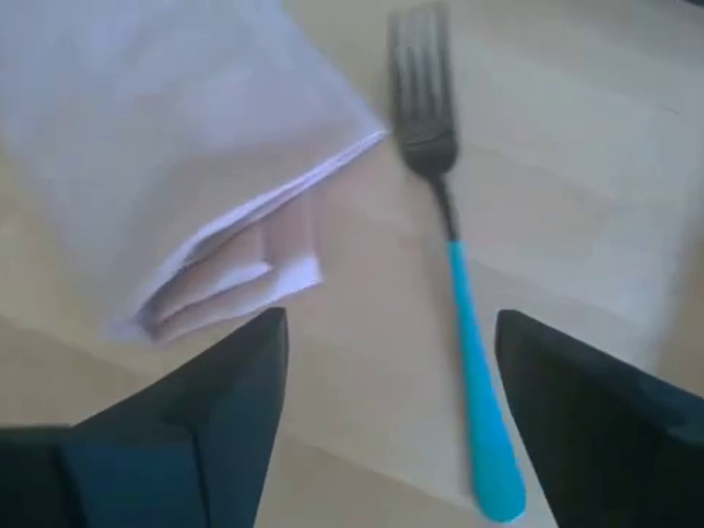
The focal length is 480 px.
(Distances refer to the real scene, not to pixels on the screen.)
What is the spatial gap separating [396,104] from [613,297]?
0.127m

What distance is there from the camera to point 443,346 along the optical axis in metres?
0.200

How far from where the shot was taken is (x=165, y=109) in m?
0.191

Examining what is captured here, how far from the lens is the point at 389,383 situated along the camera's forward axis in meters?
0.197

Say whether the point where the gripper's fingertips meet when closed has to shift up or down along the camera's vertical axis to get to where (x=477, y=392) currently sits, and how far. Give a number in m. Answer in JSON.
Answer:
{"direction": "down", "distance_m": 0.034}

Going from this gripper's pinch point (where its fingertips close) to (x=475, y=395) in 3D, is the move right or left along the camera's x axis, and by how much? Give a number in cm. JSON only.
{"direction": "right", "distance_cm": 4.0}

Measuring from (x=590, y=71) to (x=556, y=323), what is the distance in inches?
4.65

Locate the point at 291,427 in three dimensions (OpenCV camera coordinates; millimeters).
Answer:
(-25, 67, 194)

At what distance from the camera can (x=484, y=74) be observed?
0.712ft

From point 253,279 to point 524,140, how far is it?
0.134m

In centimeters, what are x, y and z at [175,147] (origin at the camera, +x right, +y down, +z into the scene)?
(-7.0, -4.6, 18.9)

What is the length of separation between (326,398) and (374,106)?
0.128m

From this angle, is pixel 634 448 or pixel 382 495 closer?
pixel 634 448

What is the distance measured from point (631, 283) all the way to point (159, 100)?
0.701 ft

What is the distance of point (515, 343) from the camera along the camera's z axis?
0.096 meters

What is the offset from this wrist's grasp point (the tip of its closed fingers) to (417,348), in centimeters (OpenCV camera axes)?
(1.7, 1.7, 9.0)

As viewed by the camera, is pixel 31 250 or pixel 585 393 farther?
pixel 31 250

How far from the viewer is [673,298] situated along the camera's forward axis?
206 mm

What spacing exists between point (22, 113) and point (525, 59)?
0.717 ft

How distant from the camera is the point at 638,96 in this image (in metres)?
0.218

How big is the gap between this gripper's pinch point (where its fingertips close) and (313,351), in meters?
0.094

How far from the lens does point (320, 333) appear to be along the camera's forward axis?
0.653ft

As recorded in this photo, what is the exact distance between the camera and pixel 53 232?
200mm

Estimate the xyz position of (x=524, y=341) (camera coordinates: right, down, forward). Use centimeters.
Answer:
(3.3, 1.5, 9.2)
